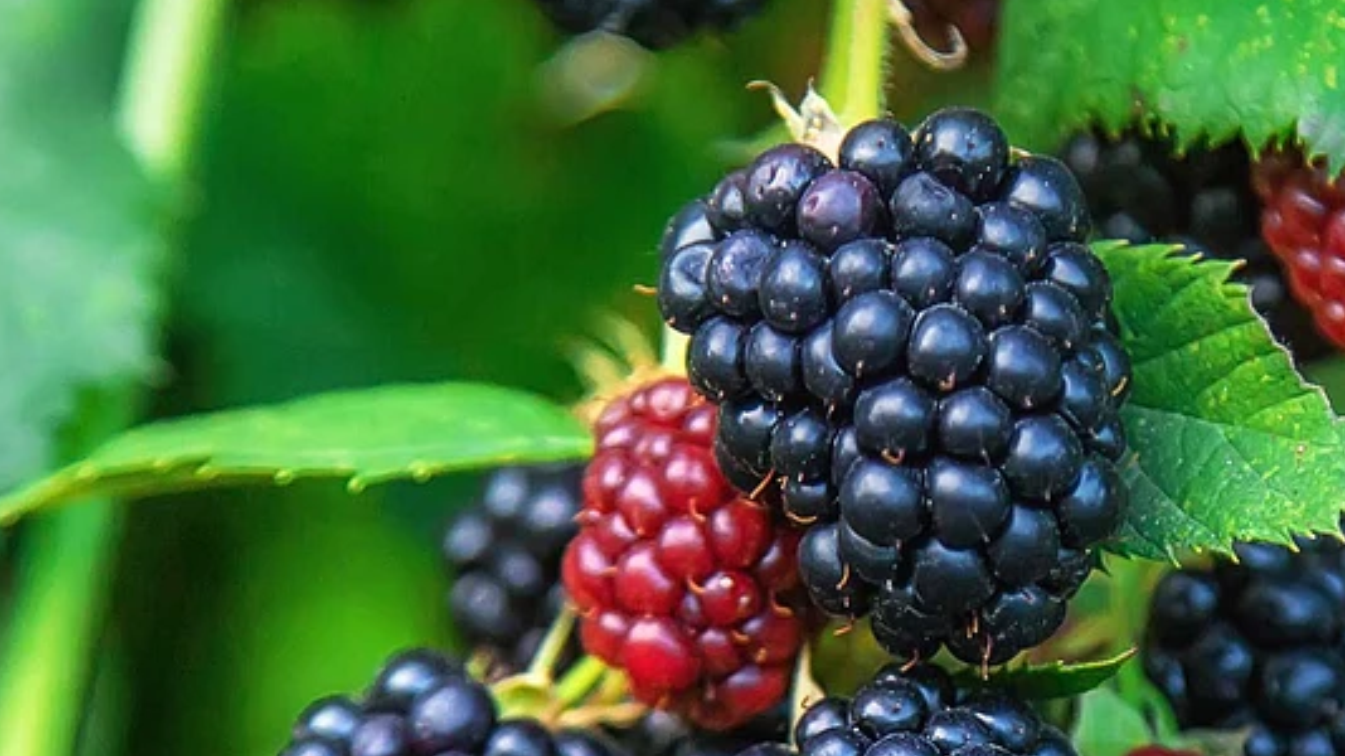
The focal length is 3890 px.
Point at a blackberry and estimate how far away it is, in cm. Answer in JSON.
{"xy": [910, 376], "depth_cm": 18.0}
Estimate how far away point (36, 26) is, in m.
0.25
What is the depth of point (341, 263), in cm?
28.9
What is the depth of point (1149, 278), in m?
0.19
